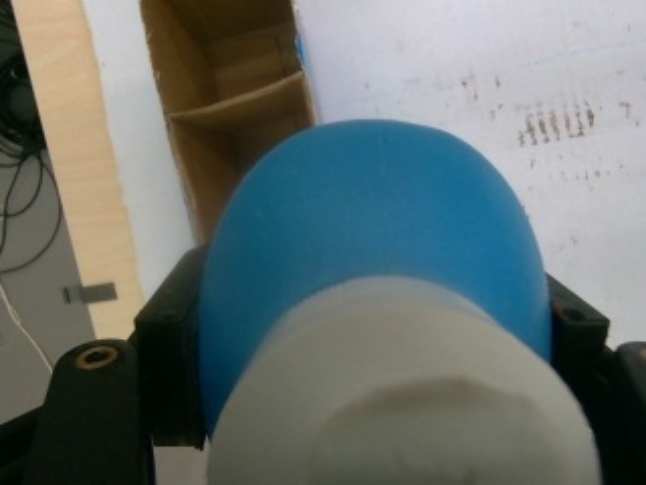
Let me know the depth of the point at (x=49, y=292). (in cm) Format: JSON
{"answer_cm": 119.7}
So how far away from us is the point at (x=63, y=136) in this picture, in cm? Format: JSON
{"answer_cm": 48.4}
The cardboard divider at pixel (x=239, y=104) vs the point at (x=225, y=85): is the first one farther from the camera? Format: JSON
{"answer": false}
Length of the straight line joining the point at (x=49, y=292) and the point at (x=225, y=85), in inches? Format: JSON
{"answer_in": 41.4}
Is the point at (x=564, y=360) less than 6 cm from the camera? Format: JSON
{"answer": false}
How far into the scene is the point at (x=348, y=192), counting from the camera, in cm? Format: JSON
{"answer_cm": 9.2}
